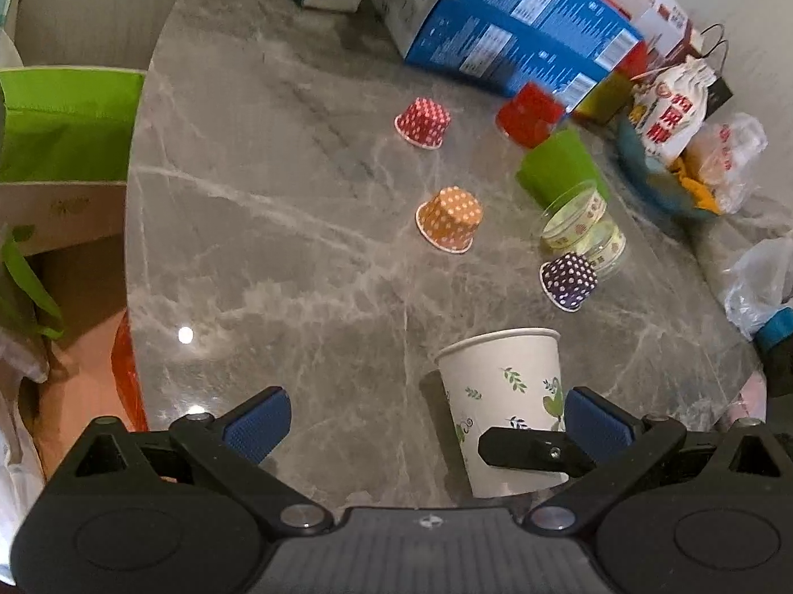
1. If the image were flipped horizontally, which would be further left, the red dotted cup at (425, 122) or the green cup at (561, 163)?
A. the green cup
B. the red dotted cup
A.
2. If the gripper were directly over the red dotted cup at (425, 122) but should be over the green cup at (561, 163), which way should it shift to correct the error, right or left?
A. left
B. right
B.
